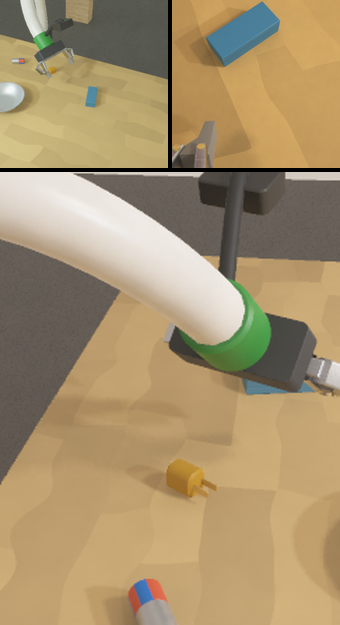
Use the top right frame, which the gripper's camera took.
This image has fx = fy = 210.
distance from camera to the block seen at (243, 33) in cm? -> ~24.9 centimetres
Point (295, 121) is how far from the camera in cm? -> ~24.4 centimetres
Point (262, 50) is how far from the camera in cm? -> ~27.1 centimetres
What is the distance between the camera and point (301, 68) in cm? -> ~26.4 centimetres
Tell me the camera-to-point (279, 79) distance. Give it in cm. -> ~25.9 centimetres
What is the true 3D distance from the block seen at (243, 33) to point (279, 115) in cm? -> ~10.7 centimetres
